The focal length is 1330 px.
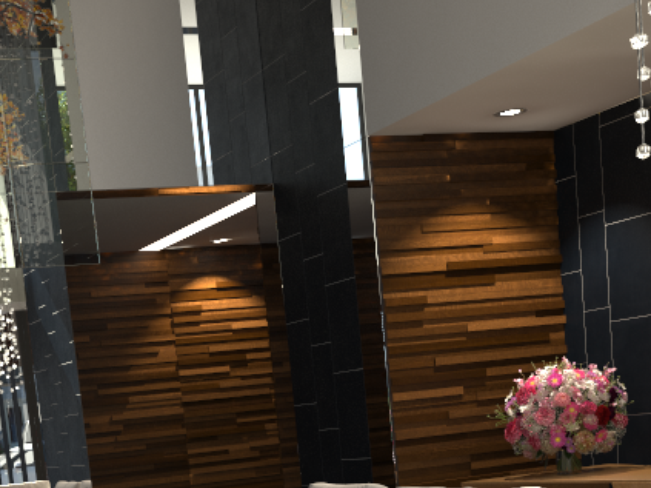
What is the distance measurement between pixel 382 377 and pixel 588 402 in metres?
1.33

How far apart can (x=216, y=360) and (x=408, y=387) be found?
4.33 meters

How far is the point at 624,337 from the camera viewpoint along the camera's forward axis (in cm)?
825

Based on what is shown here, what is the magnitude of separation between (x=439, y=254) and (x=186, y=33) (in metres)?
2.35

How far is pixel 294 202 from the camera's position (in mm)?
9260

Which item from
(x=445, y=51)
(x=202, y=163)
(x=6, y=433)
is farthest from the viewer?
(x=202, y=163)

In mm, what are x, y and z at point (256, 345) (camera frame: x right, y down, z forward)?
(-629, 902, 12491)

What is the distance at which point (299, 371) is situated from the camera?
9288 mm

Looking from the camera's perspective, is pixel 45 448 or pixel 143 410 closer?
pixel 45 448

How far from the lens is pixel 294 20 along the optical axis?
9.17 meters

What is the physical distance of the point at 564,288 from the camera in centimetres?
878

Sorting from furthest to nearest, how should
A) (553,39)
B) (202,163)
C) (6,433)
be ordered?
1. (202,163)
2. (6,433)
3. (553,39)

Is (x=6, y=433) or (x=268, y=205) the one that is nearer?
(x=6, y=433)

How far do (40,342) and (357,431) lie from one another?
2.13m

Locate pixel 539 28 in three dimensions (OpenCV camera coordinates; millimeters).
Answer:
(983, -944, 6826)

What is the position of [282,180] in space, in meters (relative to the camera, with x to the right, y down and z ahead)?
(-0.29, -0.40, 9.42)

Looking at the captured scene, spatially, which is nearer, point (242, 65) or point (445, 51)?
point (445, 51)

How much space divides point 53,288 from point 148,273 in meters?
3.41

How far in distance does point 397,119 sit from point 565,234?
1.47m

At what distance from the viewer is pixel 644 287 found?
8101 mm

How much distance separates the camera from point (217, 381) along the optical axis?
12286mm

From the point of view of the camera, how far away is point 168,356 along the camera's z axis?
12108mm

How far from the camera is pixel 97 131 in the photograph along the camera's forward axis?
29.7 ft
